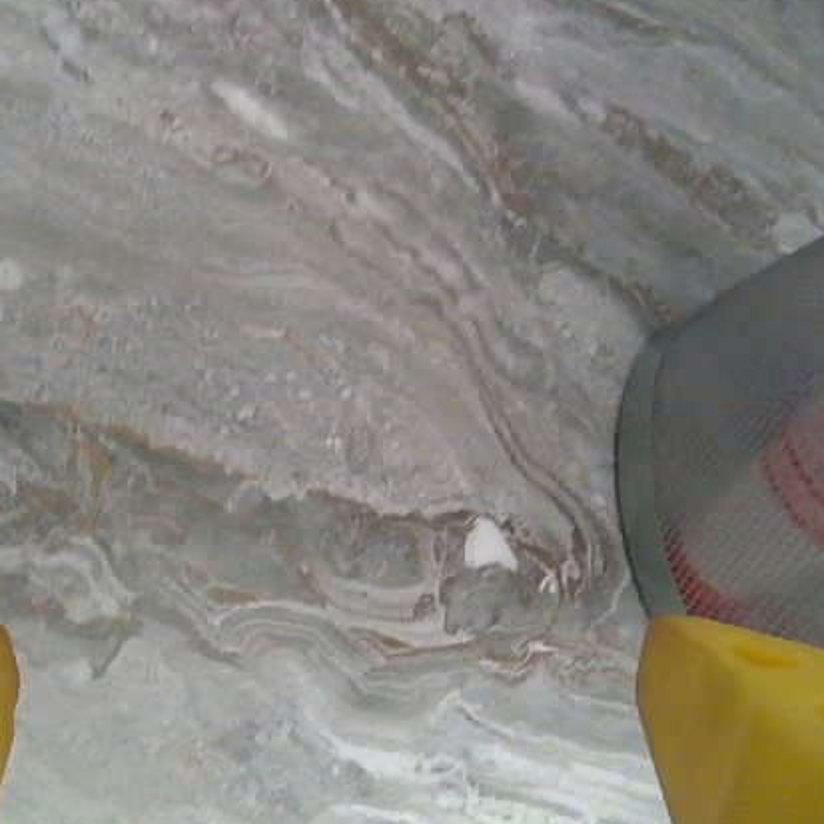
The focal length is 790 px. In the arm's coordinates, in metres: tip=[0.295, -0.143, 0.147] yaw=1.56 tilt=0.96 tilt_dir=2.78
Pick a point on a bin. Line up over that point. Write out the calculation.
Bin: at (803, 469)
Going straight down, the gripper lands at: (101, 696)
Error right in the picture ≈ 0.197 m
Error up in the picture ≈ 0.066 m
Picture right, in the arm's axes = (cos(yaw), sin(yaw)) = (cos(1.56), sin(1.56)) = (0.011, 1.000)
Picture up, in the arm's axes = (-sin(yaw), cos(yaw)) = (-1.000, 0.011)
Move = error right · picture right + error up · picture up = 0.197 · (0.011, 1.000) + 0.066 · (-1.000, 0.011) = (-0.064, 0.198) m
Target = tip + move = (0.295, -0.143) + (-0.064, 0.198) = (0.231, 0.055) m
Distance to move = √((-0.064)² + 0.198²) = 0.208 m
Lined up already (within 0.02 m)? 0.208 ≥ 0.02, so no
